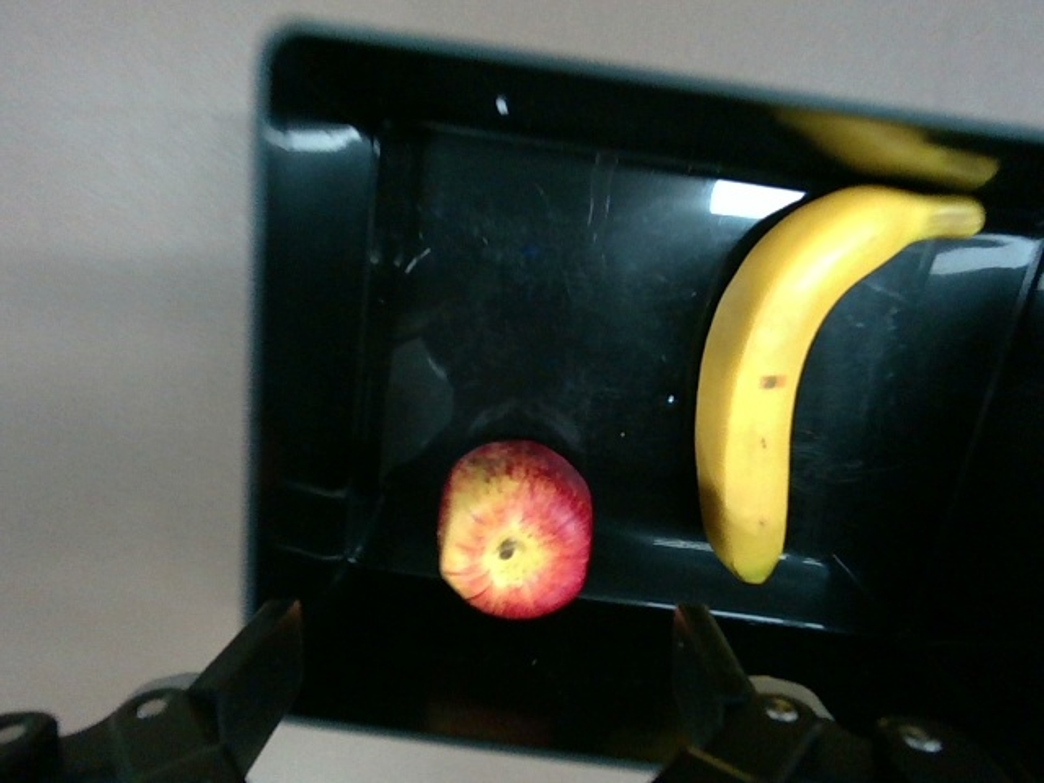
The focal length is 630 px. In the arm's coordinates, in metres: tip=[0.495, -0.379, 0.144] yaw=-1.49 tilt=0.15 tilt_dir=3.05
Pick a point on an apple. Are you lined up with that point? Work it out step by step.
Apple: pixel (516, 521)
Going straight down, the gripper lands at: (506, 506)
Gap right in the image ~ 0.004 m
Gap up in the image ~ -0.006 m
Image right, in the arm's axes = (cos(yaw), sin(yaw)) = (cos(-1.49), sin(-1.49)) = (0.081, -0.997)
Image up, in the arm's axes = (-sin(yaw), cos(yaw)) = (0.997, 0.081)
Move = gap right * image right + gap up * image up = 0.004 * (0.081, -0.997) + (-0.006) * (0.997, 0.081) = (-0.006, -0.004) m
Goal = tip + move = (0.495, -0.379) + (-0.006, -0.004) = (0.489, -0.383) m
Length of the move = sqrt((-0.006)**2 + (-0.004)**2) = 0.007 m
Lined up (within 0.02 m)? 0.007 < 0.02, so yes
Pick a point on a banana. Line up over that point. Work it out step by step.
Banana: pixel (845, 232)
Going straight down, the gripper lands at: (506, 506)
Gap right in the image ~ 0.134 m
Gap up in the image ~ 0.103 m
Image right, in the arm's axes = (cos(yaw), sin(yaw)) = (cos(-1.49), sin(-1.49)) = (0.081, -0.997)
Image up, in the arm's axes = (-sin(yaw), cos(yaw)) = (0.997, 0.081)
Move = gap right * image right + gap up * image up = 0.134 * (0.081, -0.997) + 0.103 * (0.997, 0.081) = (0.114, -0.125) m
Goal = tip + move = (0.495, -0.379) + (0.114, -0.125) = (0.609, -0.504) m
Length of the move = sqrt(0.114**2 + (-0.125)**2) = 0.169 m
Lined up before moving (within 0.02 m)? 0.169 >= 0.02, so no
